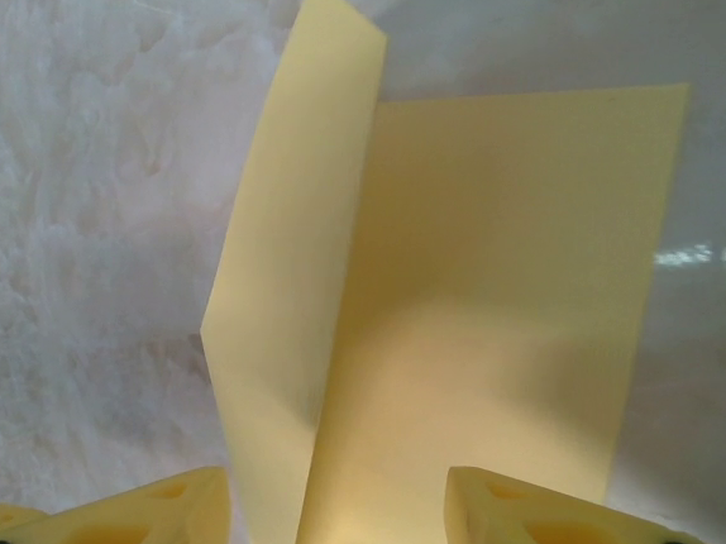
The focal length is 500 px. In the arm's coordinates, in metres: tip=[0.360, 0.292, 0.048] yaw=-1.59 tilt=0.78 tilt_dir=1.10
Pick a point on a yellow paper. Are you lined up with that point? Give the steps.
Yellow paper: at (272, 313)
Spot straight below the gripper: (444, 428)
Offset right in the image ≈ -0.060 m
Offset up in the image ≈ 0.023 m
Image right, in the arm's axes = (cos(yaw), sin(yaw)) = (cos(-1.59), sin(-1.59)) = (-0.019, -1.000)
Image up, in the arm's axes = (-sin(yaw), cos(yaw)) = (1.000, -0.019)
Move = offset right * image right + offset up * image up = -0.060 * (-0.019, -1.000) + 0.023 * (1.000, -0.019) = (0.024, 0.060) m
Target = tip + move = (0.360, 0.292) + (0.024, 0.060) = (0.384, 0.352) m
Length of the move = sqrt(0.024^2 + 0.060^2) = 0.065 m
Lined up (within 0.02 m)? 0.065 >= 0.02, so no
